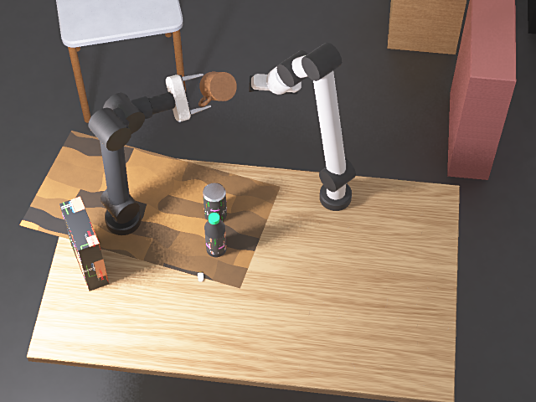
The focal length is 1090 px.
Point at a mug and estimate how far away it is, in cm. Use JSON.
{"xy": [217, 87], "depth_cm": 298.7}
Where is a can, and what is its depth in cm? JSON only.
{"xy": [214, 200], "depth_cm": 309.4}
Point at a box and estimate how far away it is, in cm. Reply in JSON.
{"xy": [85, 244], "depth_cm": 289.7}
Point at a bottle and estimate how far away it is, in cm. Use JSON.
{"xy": [215, 236], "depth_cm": 303.7}
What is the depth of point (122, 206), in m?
3.071
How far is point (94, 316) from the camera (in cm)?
302.1
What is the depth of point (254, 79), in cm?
309.0
